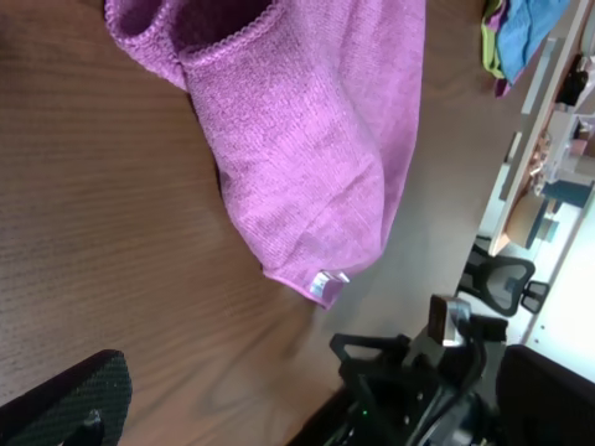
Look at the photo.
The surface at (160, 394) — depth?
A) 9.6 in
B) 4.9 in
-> A)
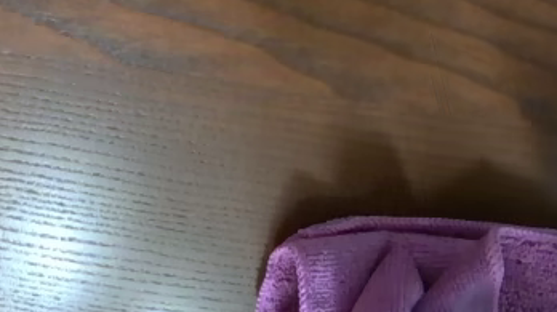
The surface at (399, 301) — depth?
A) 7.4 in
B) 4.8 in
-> A)
